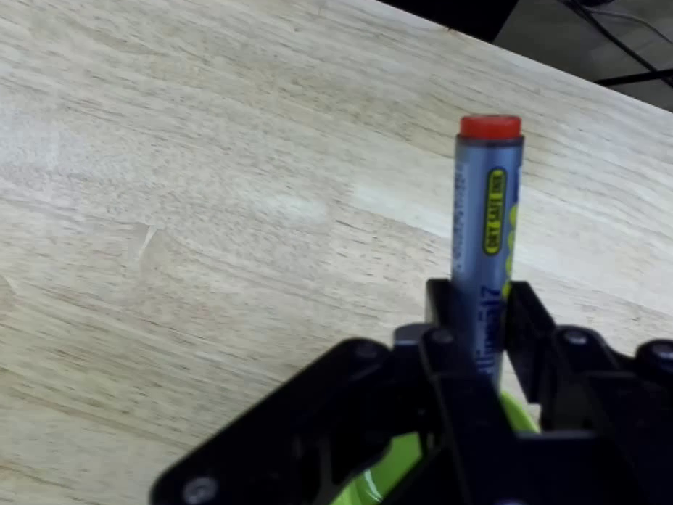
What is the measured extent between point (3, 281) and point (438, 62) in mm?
288

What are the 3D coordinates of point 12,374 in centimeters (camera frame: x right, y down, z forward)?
(-17.2, 6.5, 30.1)

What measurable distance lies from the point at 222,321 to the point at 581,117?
0.27 meters

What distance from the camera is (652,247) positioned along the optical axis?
334 millimetres

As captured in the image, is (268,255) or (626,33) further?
(626,33)

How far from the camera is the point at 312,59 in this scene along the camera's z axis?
1.123ft

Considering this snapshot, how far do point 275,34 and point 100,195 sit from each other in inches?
5.71

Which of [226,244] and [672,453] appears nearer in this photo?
[672,453]

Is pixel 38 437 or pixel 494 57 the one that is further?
pixel 494 57

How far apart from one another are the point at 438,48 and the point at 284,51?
100 mm

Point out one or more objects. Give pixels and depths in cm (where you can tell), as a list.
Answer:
- marker [487,210]: 14.5 cm
- mug [386,466]

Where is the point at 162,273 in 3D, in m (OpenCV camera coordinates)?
(-0.099, 0.012, 0.314)

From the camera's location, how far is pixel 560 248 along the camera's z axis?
0.33 metres

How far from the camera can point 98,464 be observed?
0.970ft

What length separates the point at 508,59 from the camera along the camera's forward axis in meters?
0.35

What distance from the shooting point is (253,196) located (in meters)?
0.33

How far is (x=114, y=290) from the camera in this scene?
0.31 m

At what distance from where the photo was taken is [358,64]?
0.34m
